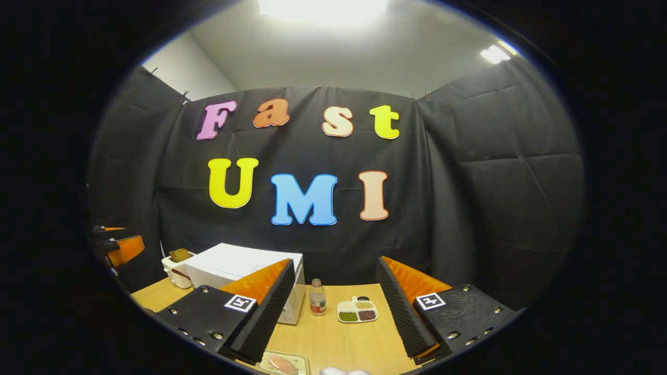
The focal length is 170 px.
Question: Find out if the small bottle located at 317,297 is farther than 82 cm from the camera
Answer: No.

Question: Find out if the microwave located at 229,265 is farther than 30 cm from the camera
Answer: Yes.

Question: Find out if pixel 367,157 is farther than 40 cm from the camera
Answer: Yes.

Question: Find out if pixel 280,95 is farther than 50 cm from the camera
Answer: Yes.

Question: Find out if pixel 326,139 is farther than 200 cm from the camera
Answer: No.

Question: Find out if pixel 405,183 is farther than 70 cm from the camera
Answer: Yes.

